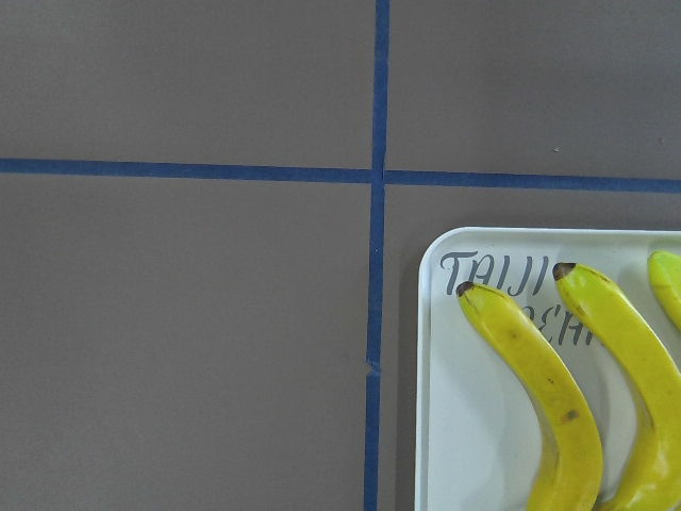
- depth to pixel column 528, row 108: 35.2 centimeters
- pixel column 195, row 326 z-depth: 34.5 centimeters
- pixel column 341, row 220 distance from lens: 34.8 centimeters
- pixel column 356, row 366 z distance from camera: 35.1 centimeters
- pixel column 595, row 483 distance from lens: 32.0 centimeters
